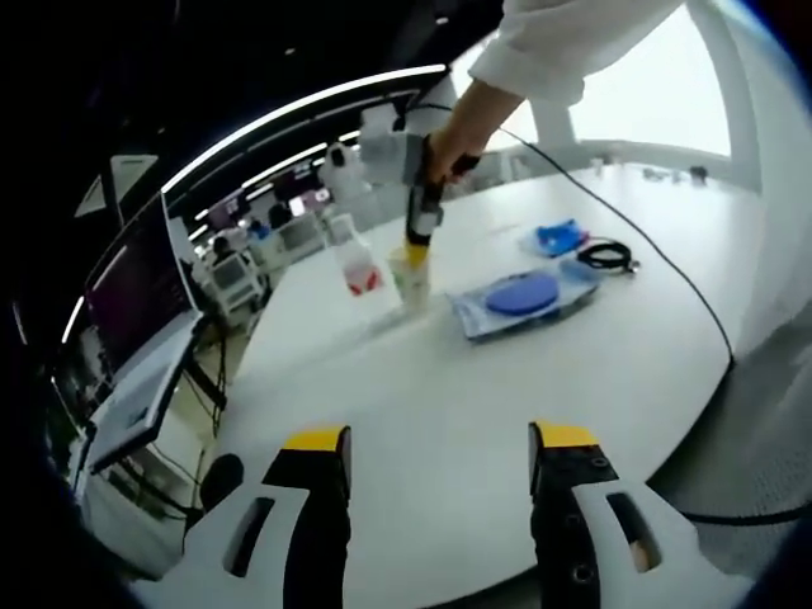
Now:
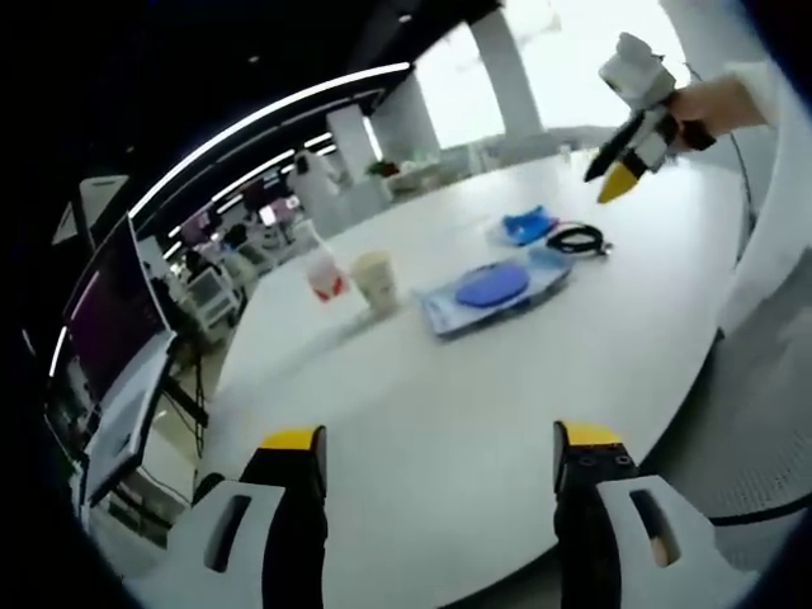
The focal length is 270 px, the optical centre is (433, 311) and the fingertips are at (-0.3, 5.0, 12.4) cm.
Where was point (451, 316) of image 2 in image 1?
[481, 321]
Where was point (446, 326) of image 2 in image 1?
[477, 330]
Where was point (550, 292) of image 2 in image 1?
[577, 305]
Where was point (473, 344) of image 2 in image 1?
[502, 351]
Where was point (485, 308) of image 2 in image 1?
[515, 316]
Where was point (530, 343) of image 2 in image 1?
[556, 355]
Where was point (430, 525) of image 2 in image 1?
[446, 526]
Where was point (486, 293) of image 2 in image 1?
[516, 301]
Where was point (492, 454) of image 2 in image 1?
[512, 460]
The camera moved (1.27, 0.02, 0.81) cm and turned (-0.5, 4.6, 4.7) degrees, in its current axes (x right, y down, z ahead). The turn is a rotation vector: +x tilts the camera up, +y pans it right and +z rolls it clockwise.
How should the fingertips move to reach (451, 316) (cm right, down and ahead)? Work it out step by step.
Match in image 1: (481, 321)
Lens distortion: small
Corrected for the turn = (481, 321) rotated by (0.5, -4.6, -4.7) degrees = (459, 316)
Disparity in x = 459 - 451 = 8 px, too small to triangulate
Depth by eye: about 33.6 cm
Right of the camera = (x - centre x) * depth / focal length = (451 - 433) * 33.6 / 270 = 2.2 cm
Down from the camera = (y - centre y) * depth / focal length = (316 - 311) * 33.6 / 270 = 0.6 cm
Offset = (right, down, depth) - fingertips = (2.2, 0.6, 33.6) - (-0.3, 5.0, 12.4) = (2.5, -4.4, 21.2) cm
Between the fingers? no
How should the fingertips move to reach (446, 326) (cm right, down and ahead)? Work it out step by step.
Match in image 1: (477, 330)
Lens distortion: small
Corrected for the turn = (477, 330) rotated by (0.5, -4.6, -4.7) degrees = (456, 325)
Disparity in x = 456 - 446 = 10 px
Pixels from centre = 456 - 433 = 23 px
Depth = (focal length * move right - pixels from centre * move ahead) / disparity = (270 * 1.27 - 23 * 0.81) / 10 = (342.9 - 18.63) / 10 = 324.27 / 10 = 32.4 cm
Right of the camera = (x - centre x) * depth / focal length = (446 - 433) * 32.4 / 270 = 1.6 cm
Down from the camera = (y - centre y) * depth / focal length = (326 - 311) * 32.4 / 270 = 1.8 cm
Offset = (right, down, depth) - fingertips = (1.6, 1.8, 32.4) - (-0.3, 5.0, 12.4) = (1.9, -3.2, 20.0) cm
Between the fingers? no
